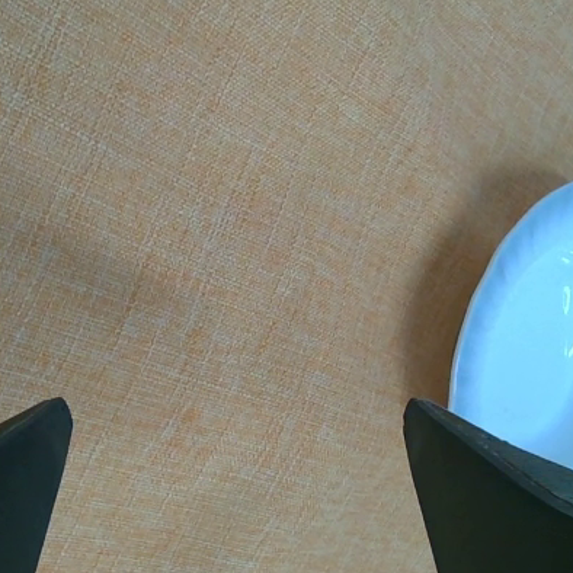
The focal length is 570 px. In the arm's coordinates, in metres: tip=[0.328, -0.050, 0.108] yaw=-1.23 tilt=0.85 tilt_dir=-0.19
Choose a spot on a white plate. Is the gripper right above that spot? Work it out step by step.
White plate: pixel (565, 358)
Going straight down, the gripper lands at: (141, 311)
Gap right in the picture ≈ 0.235 m
Gap up in the picture ≈ -0.052 m
Picture right, in the arm's axes = (cos(yaw), sin(yaw)) = (cos(-1.23), sin(-1.23)) = (0.334, -0.942)
Picture up, in the arm's axes = (-sin(yaw), cos(yaw)) = (0.942, 0.334)
Move = gap right × picture right + gap up × picture up = 0.235 × (0.334, -0.942) + (-0.052) × (0.942, 0.334) = (0.030, -0.239) m
Target = tip + move = (0.328, -0.050) + (0.030, -0.239) = (0.358, -0.289) m
Length of the move = √(0.030² + (-0.239)²) = 0.241 m
Lined up (within 0.02 m)? 0.241 ≥ 0.02, so no
